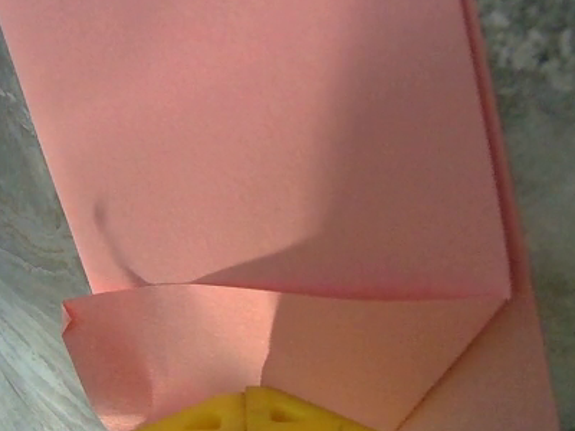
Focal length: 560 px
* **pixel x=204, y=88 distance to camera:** 0.079 m.
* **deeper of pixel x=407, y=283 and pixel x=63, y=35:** Pixel x=63, y=35.
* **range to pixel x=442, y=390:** 0.066 m.
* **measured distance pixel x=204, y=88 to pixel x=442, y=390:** 0.050 m.
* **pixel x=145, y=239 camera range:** 0.104 m.
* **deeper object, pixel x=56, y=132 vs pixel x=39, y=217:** Pixel x=39, y=217.
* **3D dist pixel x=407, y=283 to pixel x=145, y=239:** 0.057 m.
